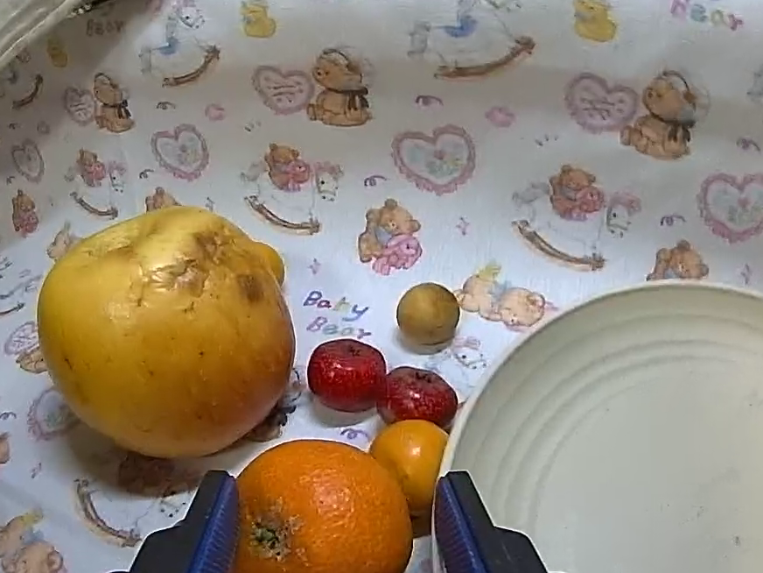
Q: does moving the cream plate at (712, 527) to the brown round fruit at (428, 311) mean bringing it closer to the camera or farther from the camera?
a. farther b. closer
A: a. farther
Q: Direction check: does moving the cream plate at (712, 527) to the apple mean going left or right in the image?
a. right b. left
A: b. left
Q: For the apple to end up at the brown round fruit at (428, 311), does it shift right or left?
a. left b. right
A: b. right
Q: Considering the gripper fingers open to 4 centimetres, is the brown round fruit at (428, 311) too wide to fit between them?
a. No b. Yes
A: a. No
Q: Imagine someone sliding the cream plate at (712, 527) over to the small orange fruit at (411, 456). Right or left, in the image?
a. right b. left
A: b. left
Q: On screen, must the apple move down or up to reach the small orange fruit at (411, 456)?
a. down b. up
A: a. down
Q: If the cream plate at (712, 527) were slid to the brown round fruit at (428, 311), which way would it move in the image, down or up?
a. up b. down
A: a. up
